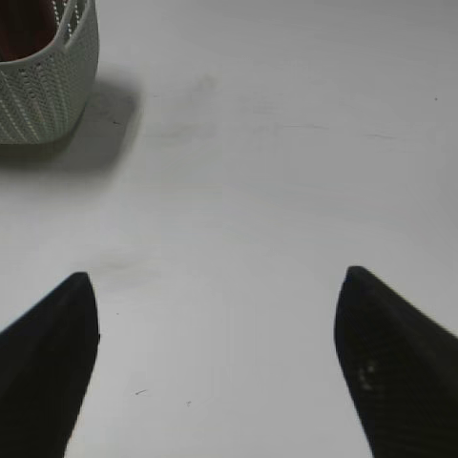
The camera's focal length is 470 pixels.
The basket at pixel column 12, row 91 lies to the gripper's left.
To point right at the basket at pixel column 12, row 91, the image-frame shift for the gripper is up.
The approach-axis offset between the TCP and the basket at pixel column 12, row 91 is 232 millimeters.
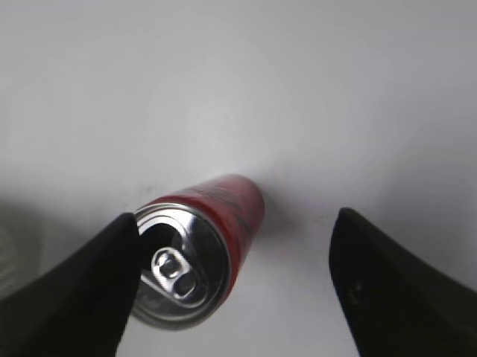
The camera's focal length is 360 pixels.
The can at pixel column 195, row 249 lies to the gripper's left.
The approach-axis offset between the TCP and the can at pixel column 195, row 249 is 6 millimeters.
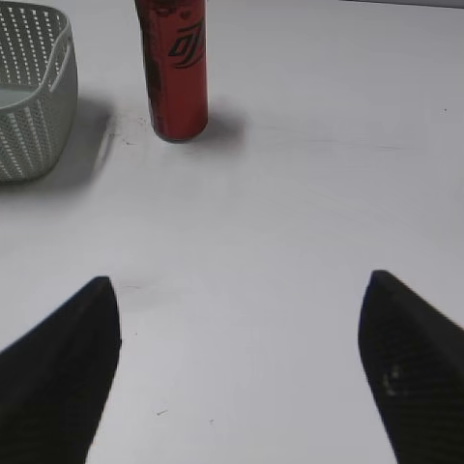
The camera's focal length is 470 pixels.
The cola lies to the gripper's left.
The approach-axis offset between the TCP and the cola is 307 millimeters.
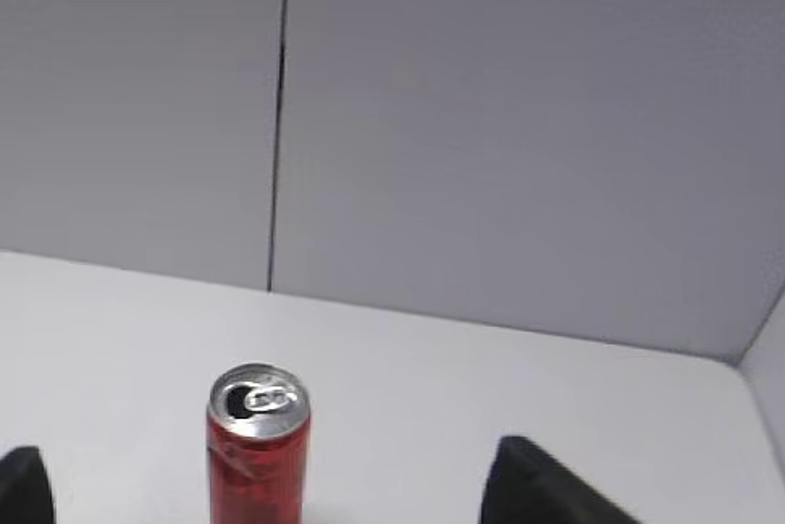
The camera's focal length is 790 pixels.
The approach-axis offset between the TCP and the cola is 246 millimeters.
